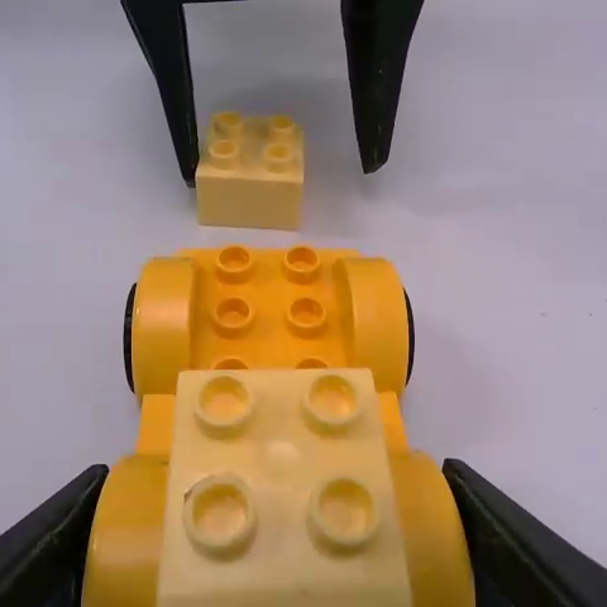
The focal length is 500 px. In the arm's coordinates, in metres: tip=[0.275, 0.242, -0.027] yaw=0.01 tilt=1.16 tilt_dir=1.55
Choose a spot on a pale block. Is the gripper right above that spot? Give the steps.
Pale block: at (282, 441)
Going straight down, the gripper lands at: (278, 491)
Error right in the image ≈ -0.001 m
Error up in the image ≈ -0.003 m
Image right, in the arm's axes = (cos(yaw), sin(yaw)) = (cos(0.01), sin(0.01)) = (1.000, 0.010)
Image up, in the arm's axes = (-sin(yaw), cos(yaw)) = (-0.010, 1.000)
Move = error right · image right + error up · image up = -0.001 · (1.000, 0.010) + (-0.003) · (-0.010, 1.000) = (-0.001, -0.003) m
New position = tip + move = (0.275, 0.242) + (-0.001, -0.003) = (0.274, 0.239) m
Length of the move = √((-0.001)² + (-0.003)²) = 0.003 m
Lined up (within 0.02 m)? 0.003 < 0.02, so yes
